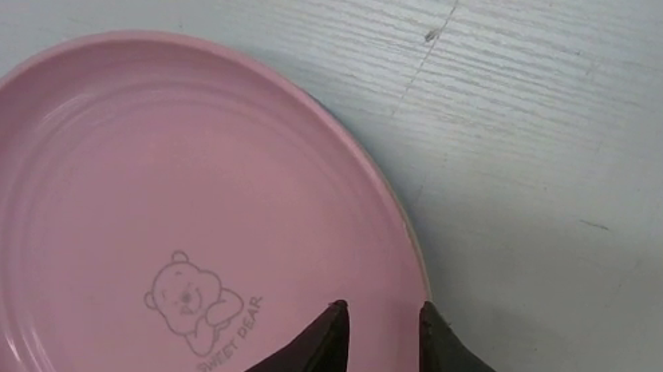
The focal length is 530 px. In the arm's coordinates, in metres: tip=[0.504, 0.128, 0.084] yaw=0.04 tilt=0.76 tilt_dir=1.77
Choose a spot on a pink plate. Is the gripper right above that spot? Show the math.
Pink plate: pixel (177, 209)
Spot straight below the gripper: (402, 290)
Error right in the image ≈ -0.091 m
Error up in the image ≈ 0.027 m
Image right, in the arm's axes = (cos(yaw), sin(yaw)) = (cos(0.04), sin(0.04)) = (0.999, 0.040)
Image up, in the arm's axes = (-sin(yaw), cos(yaw)) = (-0.040, 0.999)
Move = error right × image right + error up × image up = -0.091 × (0.999, 0.040) + 0.027 × (-0.040, 0.999) = (-0.092, 0.023) m
Target = tip + move = (0.504, 0.128) + (-0.092, 0.023) = (0.412, 0.151) m
Length of the move = √((-0.092)² + 0.023²) = 0.095 m
Lined up (within 0.02 m)? 0.095 ≥ 0.02, so no
